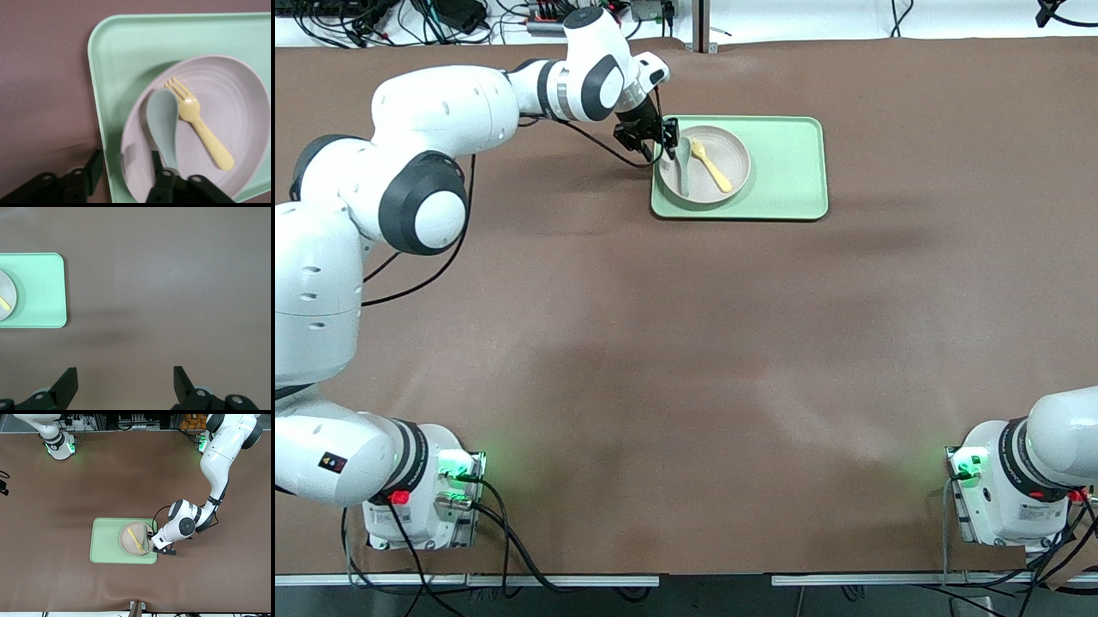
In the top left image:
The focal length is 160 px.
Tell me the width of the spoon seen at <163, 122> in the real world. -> A grasp on the spoon seen at <163, 122> requires a jaw opening of about 2.6cm.
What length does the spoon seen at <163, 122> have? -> At full length, the spoon seen at <163, 122> measures close to 7.2cm.
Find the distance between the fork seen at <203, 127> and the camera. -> Looking through the camera, the fork seen at <203, 127> is about 19.5cm away.
